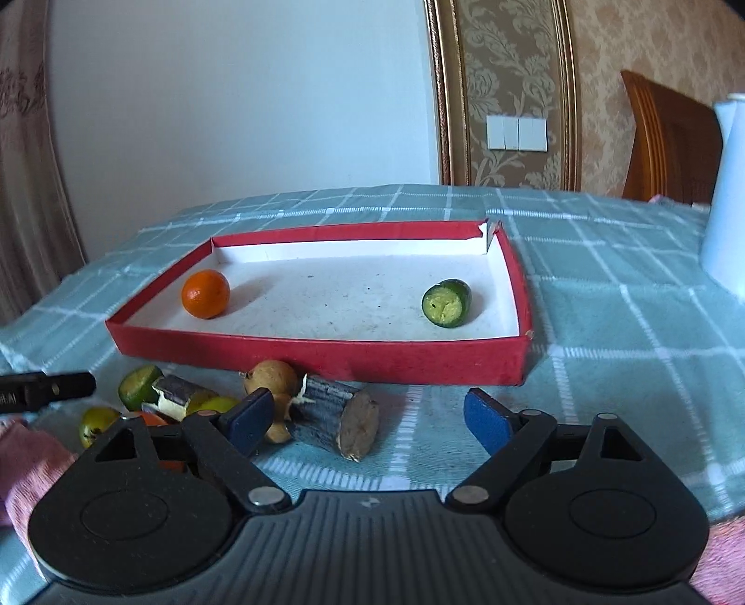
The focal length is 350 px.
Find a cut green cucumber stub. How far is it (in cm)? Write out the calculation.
Pixel: (446, 303)
Edges: (421, 303), (470, 303)
Size in pixels = 470 - 421 = 49 px
True size ≈ 3.3 cm
Distance from the camera = focal length * true size / size in pixels = 350 * 3.3 / 49 = 23.6 cm
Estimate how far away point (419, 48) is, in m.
0.711
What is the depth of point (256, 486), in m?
0.059
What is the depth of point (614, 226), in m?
0.392
